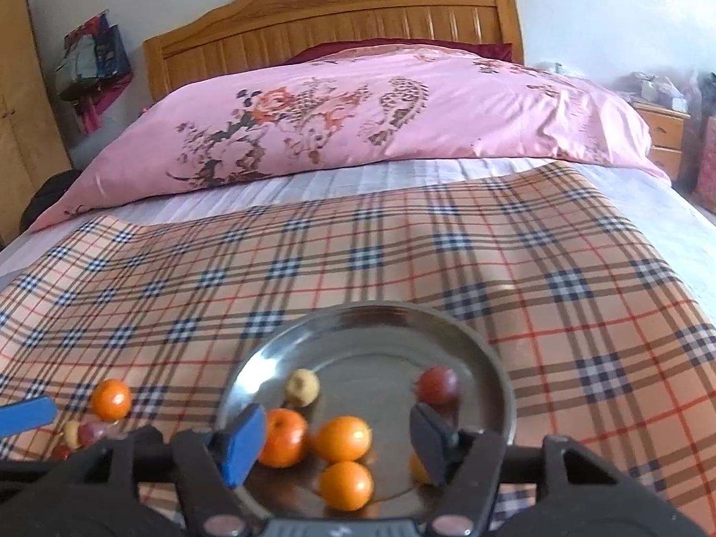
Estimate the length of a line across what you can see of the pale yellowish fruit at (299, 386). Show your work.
Real size ≈ 2.7 cm
Opposite edges: (285, 382), (319, 393)
Apparent size = √((319 − 285)² + (393 − 382)²) = 36 px
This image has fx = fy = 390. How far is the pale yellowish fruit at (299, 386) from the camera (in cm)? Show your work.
Depth = focal length × real size ÷ apparent size = 390 × 2.7 ÷ 36 = 29.2 cm
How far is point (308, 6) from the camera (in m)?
1.430
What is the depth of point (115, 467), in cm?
6.8
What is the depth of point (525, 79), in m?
0.817
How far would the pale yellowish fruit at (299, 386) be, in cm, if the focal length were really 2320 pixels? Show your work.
Depth = focal length × real size ÷ apparent size = 2320 × 2.7 ÷ 36 = 174.0 cm
